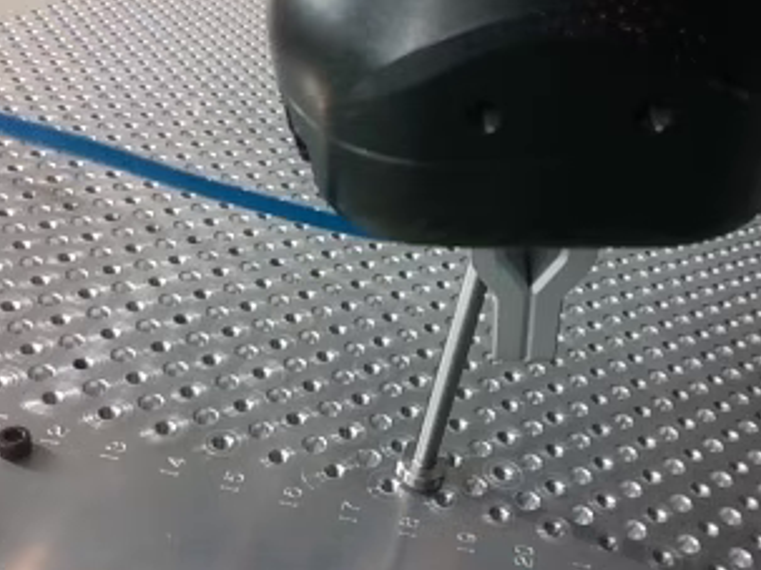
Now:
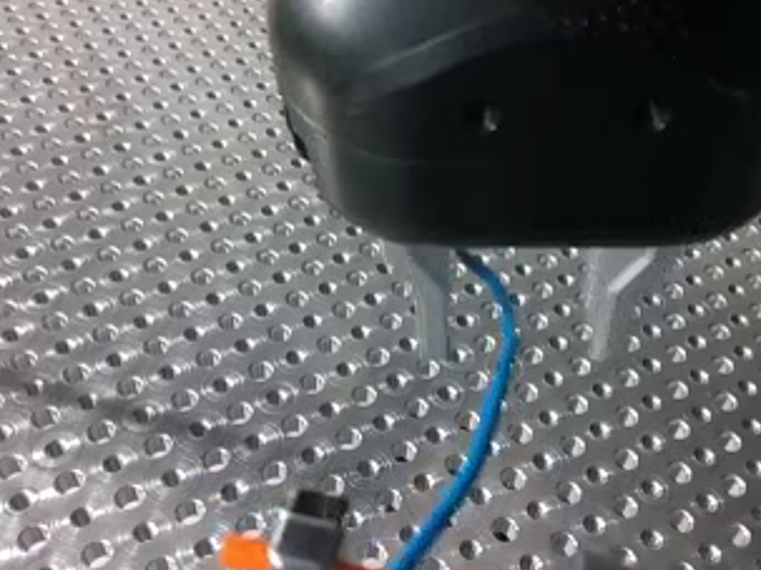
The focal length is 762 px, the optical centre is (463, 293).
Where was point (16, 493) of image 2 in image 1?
[152, 278]
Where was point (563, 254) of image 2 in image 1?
hidden
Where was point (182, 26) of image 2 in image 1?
[225, 51]
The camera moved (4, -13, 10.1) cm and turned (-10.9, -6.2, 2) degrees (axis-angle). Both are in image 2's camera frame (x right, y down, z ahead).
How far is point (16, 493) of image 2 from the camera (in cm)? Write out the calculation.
Same point in image 1: (152, 278)
Lens distortion: small
Without the rotation = (152, 278) rotated by (10.9, 6.2, -2) degrees = (237, 143)
Shift in y = 143 - 493 = -350 px
Pixels from centre = 143 - 293 = -150 px
Depth = (focal length × move down - pixels from centre × move ahead) / shift = (762 × (-13) - (-150) × 10.1) / (-350) = (-9906 - (-1515)) / (-350) = -8391 / (-350) = 24.0 cm
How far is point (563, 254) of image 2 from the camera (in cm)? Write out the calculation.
Same point in image 1: hidden, so can't triangulate
Estimated depth ≈ 36.2 cm
